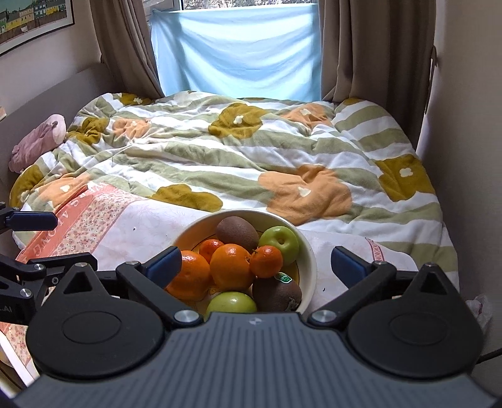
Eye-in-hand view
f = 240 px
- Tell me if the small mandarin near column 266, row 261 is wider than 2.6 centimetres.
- yes
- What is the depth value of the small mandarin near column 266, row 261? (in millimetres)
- 243 millimetres
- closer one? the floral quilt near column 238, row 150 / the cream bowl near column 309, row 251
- the cream bowl
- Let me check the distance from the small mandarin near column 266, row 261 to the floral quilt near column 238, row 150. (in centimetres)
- 65.5 centimetres
